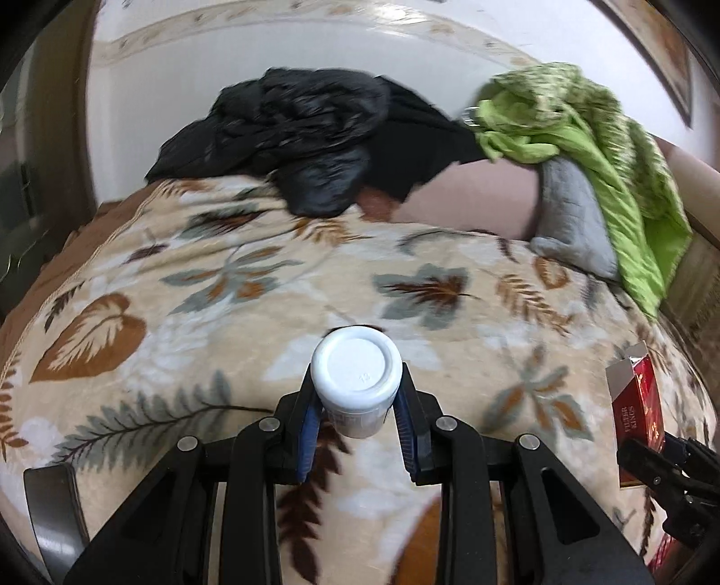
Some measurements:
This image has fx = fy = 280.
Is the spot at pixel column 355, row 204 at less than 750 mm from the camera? Yes
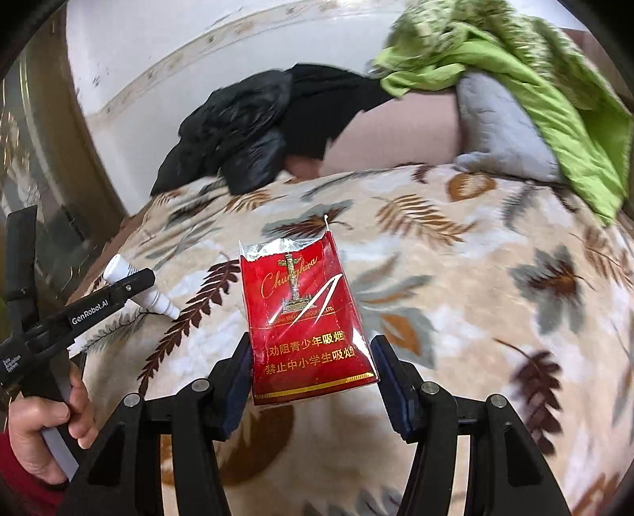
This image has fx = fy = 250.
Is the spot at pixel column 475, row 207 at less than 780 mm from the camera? Yes
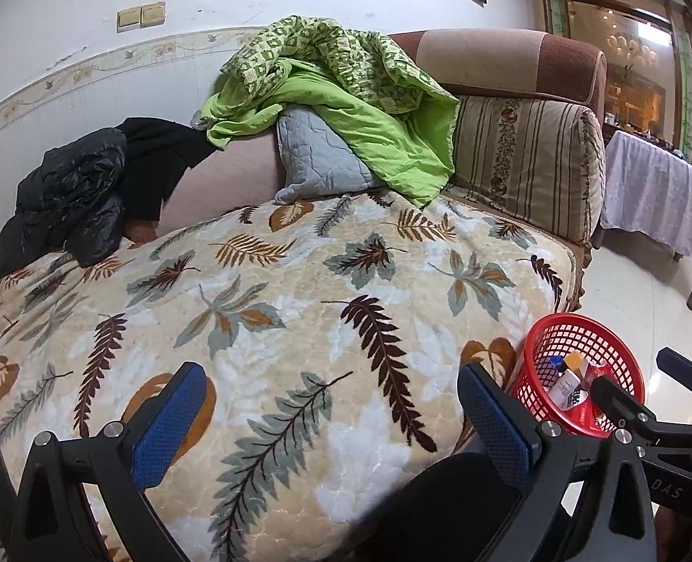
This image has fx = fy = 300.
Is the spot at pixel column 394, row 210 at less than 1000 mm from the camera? Yes
